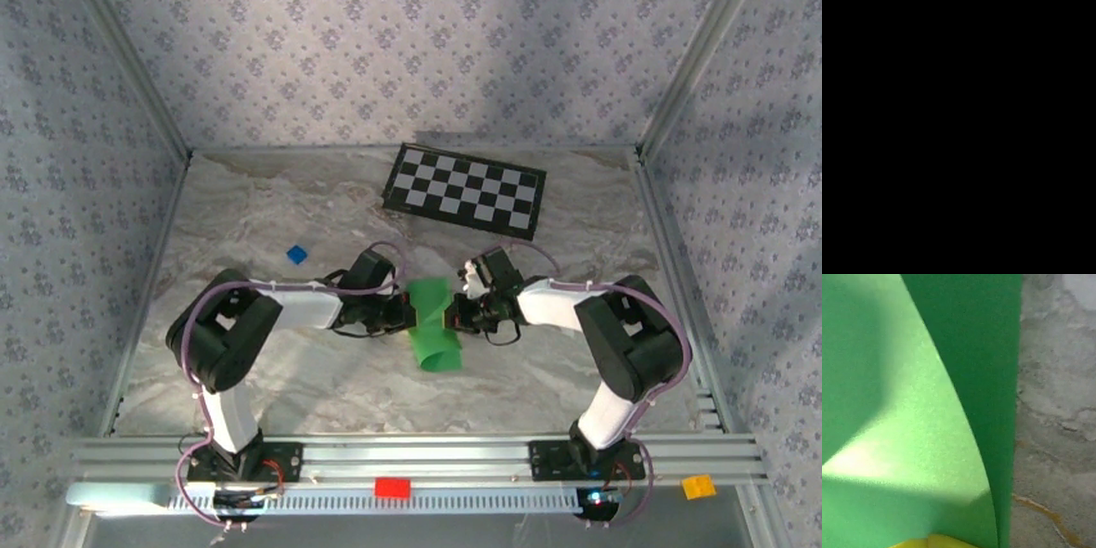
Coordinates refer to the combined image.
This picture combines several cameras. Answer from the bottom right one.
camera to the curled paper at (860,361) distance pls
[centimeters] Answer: 9.0 centimeters.
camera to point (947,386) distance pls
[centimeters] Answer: 7.9 centimeters.
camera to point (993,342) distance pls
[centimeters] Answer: 7.2 centimeters.
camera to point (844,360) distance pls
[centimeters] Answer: 9.3 centimeters.
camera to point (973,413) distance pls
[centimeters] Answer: 7.8 centimeters.
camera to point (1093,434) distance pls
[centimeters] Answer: 6.7 centimeters.
